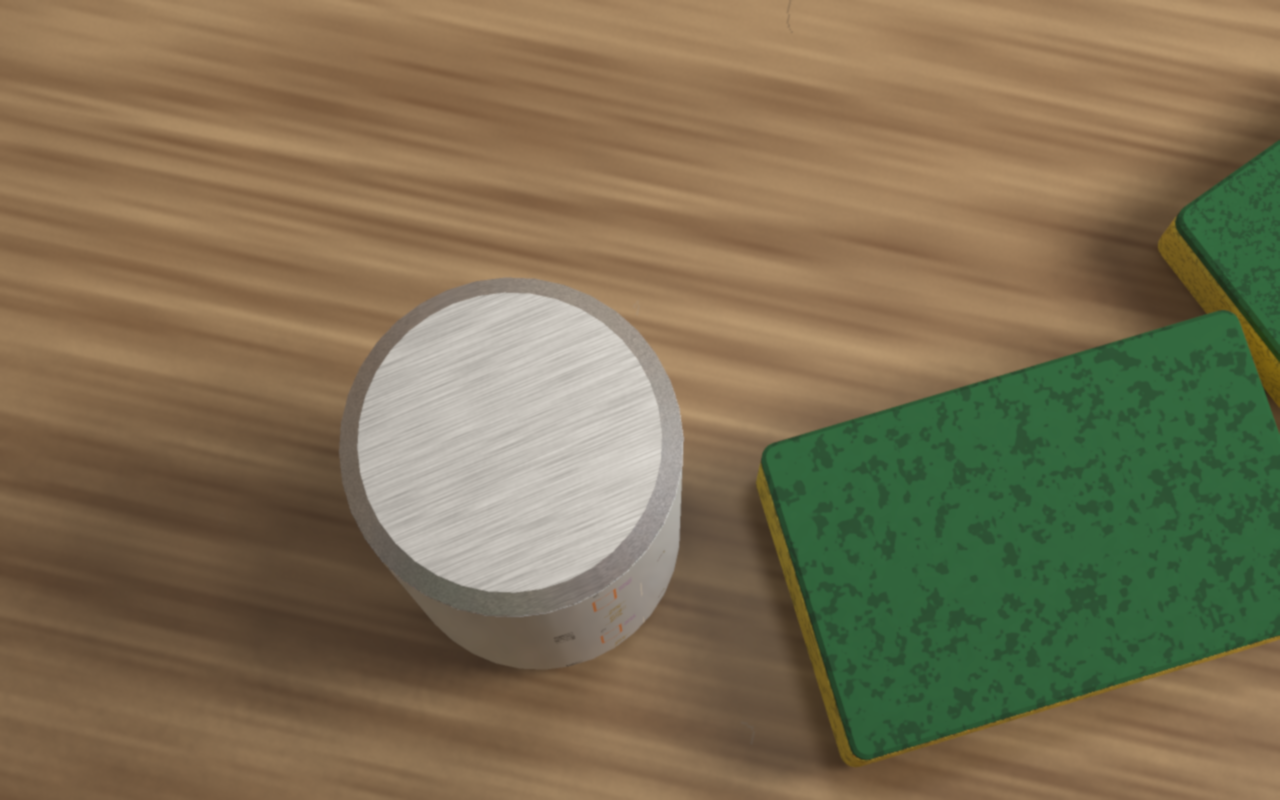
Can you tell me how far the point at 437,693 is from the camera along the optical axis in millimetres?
592

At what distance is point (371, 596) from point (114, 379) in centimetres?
8.2

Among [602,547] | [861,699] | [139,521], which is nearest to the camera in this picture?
[602,547]

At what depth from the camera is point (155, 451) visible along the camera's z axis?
1.980 ft

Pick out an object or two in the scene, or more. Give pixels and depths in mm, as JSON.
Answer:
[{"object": "can", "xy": [518, 469], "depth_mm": 478}]

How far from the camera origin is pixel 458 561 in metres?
0.475

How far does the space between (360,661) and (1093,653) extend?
6.70 inches

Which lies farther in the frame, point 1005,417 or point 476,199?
point 476,199

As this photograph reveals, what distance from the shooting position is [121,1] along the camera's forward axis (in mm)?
626

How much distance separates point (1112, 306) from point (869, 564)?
3.91 inches

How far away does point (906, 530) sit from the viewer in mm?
561

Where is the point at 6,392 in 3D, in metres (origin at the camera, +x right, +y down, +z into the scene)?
(-0.153, -0.002, 0.607)

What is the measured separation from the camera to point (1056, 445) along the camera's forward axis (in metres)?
0.564

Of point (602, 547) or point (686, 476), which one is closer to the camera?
point (602, 547)

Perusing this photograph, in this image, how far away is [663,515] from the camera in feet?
1.573

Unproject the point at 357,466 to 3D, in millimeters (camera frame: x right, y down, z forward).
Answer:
(-54, 13, 479)

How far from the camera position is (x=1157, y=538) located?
0.560m

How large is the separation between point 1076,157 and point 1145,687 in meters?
0.130
